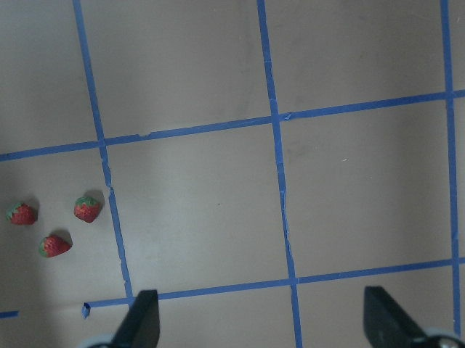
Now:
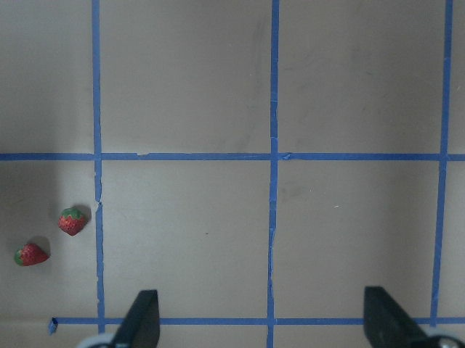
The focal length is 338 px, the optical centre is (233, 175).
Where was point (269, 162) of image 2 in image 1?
[270, 124]
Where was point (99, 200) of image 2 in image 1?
[109, 185]
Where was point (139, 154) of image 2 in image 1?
[141, 135]
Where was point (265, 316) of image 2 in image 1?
[287, 277]
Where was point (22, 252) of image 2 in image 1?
[45, 244]
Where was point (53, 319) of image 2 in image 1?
[85, 304]
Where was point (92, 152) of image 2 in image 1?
[96, 139]
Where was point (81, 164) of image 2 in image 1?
[87, 153]
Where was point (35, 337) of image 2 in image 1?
[71, 322]
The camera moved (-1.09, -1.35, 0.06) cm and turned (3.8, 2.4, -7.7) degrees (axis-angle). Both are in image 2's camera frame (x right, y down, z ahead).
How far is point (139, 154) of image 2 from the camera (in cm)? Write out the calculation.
Match in image 1: (141, 135)
Lens distortion: small
With the camera's turn undone = (141, 135) rotated by (-3.8, -2.4, 7.7) degrees = (131, 144)
Shift in y = 144 − 154 = -10 px
Pixels from centre = 144 − 175 = -31 px
Depth = (focal length × move down − pixels from centre × move ahead) / shift = (338 × (-1.35) − (-31) × 0.06) / (-10) = (-456.3 − (-1.86)) / (-10) = -454.44 / (-10) = 45.4 cm
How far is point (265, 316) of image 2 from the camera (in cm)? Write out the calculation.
Match in image 1: (287, 277)
Lens distortion: small
With the camera's turn undone = (287, 277) rotated by (-3.8, -2.4, 7.7) degrees = (258, 307)
Shift in y = 307 − 316 = -9 px, too small to triangulate
Estimated depth ≈ 48.2 cm
